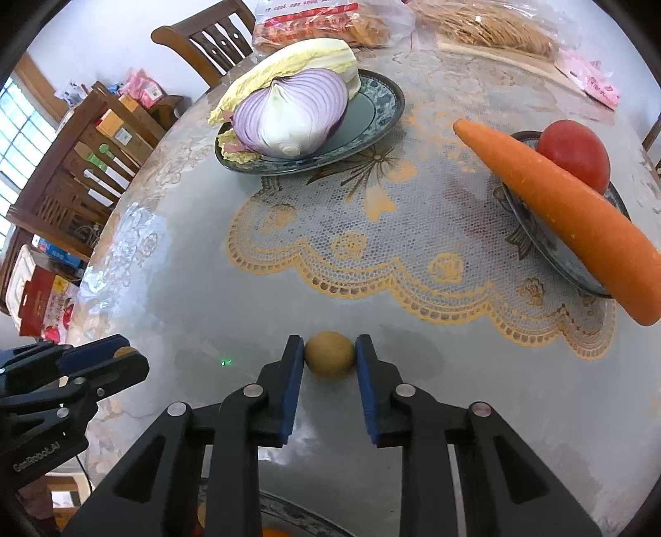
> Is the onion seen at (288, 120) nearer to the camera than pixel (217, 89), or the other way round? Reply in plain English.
The nearer to the camera, of pixel (217, 89) and the onion seen at (288, 120), is the onion seen at (288, 120).
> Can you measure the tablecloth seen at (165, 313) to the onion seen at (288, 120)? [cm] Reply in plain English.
Straight-line distance, the tablecloth seen at (165, 313) to the onion seen at (288, 120): 17.0 cm.
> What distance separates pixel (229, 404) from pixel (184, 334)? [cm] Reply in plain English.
Going straight from pixel (229, 404) to pixel (184, 334) covers 11.3 cm.
